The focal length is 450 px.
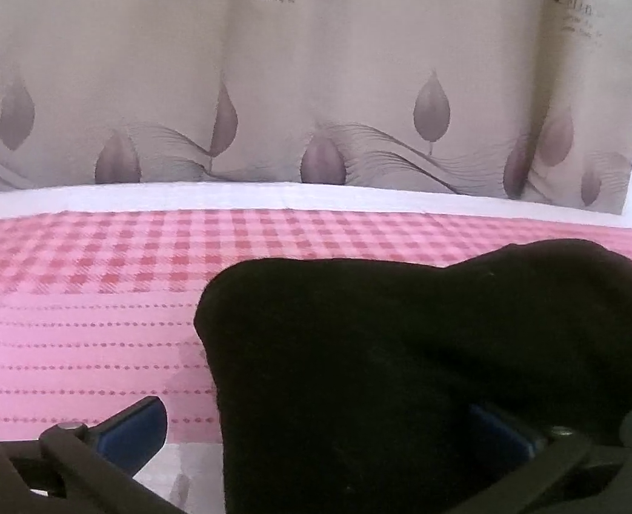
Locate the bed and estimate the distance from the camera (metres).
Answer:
[20,327], 0.235 metres

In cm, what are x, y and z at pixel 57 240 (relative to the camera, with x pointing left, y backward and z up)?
(22.2, -34.8, 1.9)

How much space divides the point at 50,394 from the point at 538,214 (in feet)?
1.909

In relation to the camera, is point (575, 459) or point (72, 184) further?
point (72, 184)

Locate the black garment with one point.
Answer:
[445,375]

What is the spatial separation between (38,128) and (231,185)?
0.240m

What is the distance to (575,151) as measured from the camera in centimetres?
55.6

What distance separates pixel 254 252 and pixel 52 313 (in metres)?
0.165

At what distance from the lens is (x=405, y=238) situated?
1.394 ft

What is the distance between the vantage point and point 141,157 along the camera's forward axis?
48.2 centimetres

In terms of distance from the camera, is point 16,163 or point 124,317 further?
point 16,163

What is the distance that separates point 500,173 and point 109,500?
62.0cm

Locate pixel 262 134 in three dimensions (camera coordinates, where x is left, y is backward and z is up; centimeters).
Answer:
(5.9, -49.4, 13.7)

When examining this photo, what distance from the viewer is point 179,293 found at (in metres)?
0.291

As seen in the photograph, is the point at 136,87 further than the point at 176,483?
Yes

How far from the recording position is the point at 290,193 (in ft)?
1.653

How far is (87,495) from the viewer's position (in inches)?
2.60

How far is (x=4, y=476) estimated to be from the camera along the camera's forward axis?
0.206 feet

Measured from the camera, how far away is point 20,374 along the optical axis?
19.8cm
